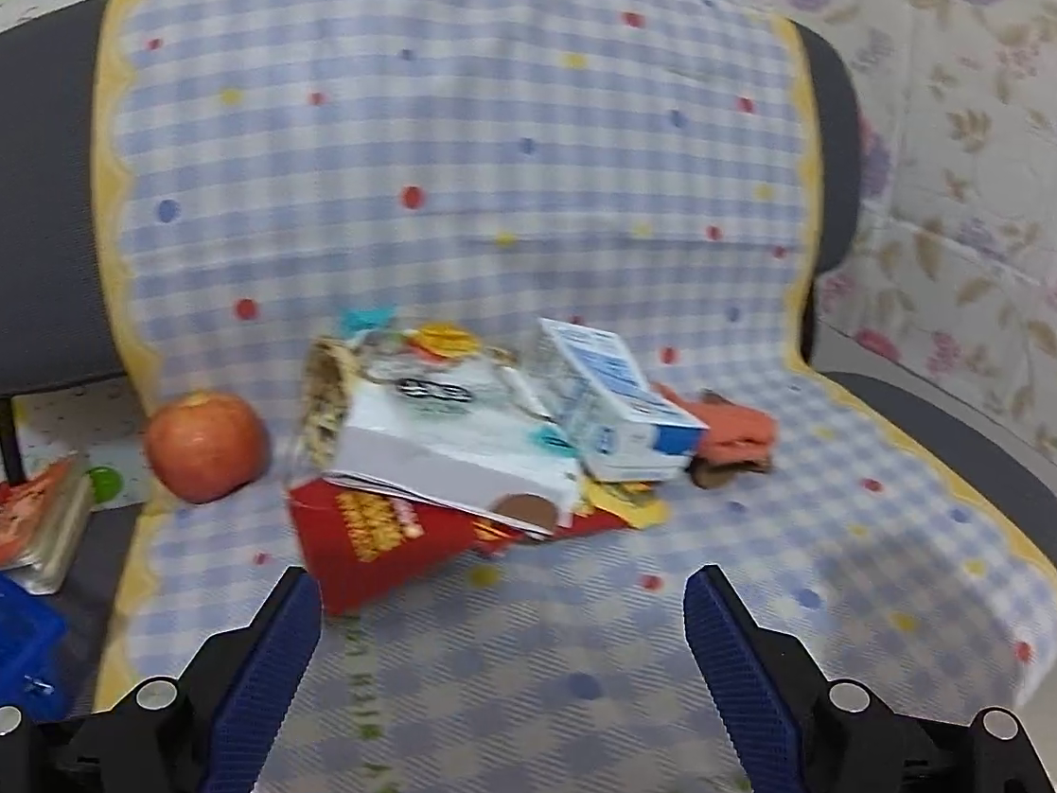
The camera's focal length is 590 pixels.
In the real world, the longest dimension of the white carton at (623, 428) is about 0.114 m.
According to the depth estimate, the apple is 0.325 m from the camera.
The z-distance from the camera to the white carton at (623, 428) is 0.286 m.
